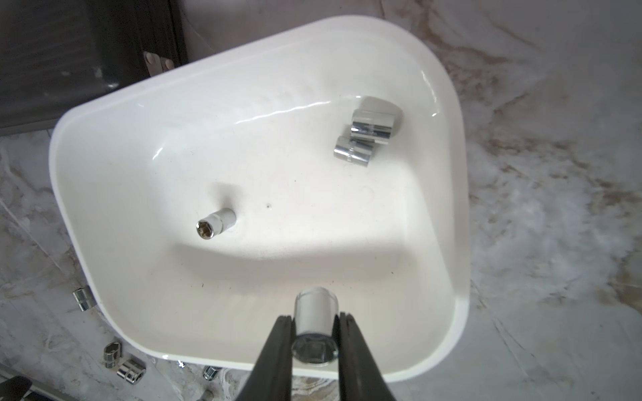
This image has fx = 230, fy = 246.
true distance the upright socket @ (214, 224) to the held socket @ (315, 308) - 4 inches.
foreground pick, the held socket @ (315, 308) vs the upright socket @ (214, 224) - The held socket.
